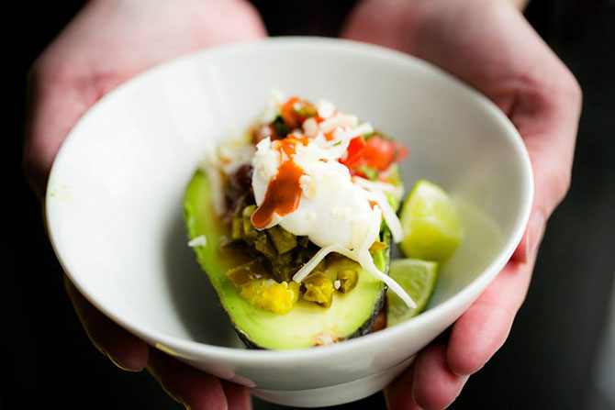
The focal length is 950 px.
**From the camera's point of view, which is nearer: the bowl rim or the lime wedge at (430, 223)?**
The bowl rim.

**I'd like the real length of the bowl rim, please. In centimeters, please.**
14.7 cm.

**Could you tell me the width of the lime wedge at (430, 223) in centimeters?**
2.1 cm.

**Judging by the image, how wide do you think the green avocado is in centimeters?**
7.2 cm.

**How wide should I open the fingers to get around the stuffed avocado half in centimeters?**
7.1 cm.

